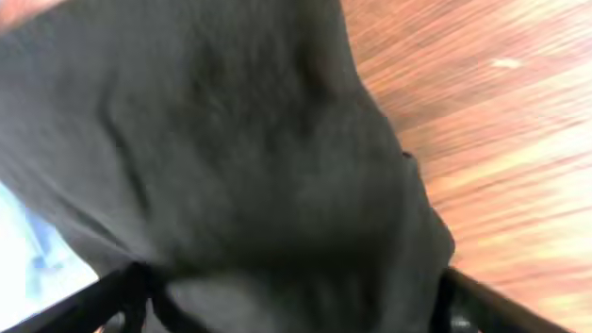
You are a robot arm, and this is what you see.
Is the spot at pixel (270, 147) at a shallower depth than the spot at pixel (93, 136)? Yes
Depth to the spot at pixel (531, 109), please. Roughly 90 millimeters
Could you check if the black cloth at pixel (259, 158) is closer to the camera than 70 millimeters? No
